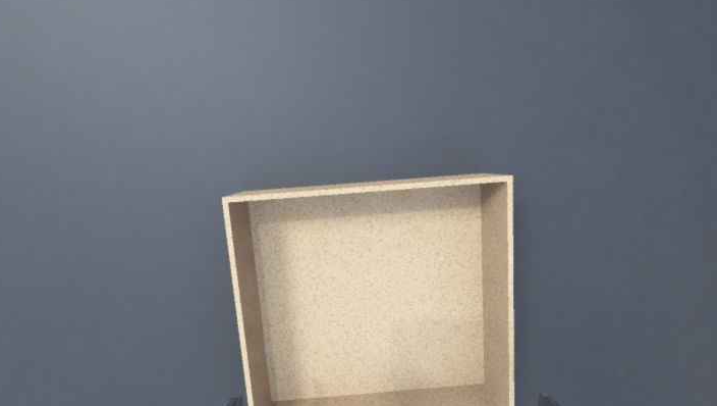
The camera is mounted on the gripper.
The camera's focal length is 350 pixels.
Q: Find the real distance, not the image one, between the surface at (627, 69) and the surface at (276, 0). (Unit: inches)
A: Roughly 7.6 in in a straight line.
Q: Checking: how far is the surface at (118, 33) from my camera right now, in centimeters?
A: Roughly 18.0 cm.
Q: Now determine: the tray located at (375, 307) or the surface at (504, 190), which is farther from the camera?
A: The tray located at (375, 307).
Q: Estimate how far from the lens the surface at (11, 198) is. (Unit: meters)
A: 0.187 m or so.
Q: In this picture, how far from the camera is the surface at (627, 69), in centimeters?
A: About 19.3 cm from the camera.
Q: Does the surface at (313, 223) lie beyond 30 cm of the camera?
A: No
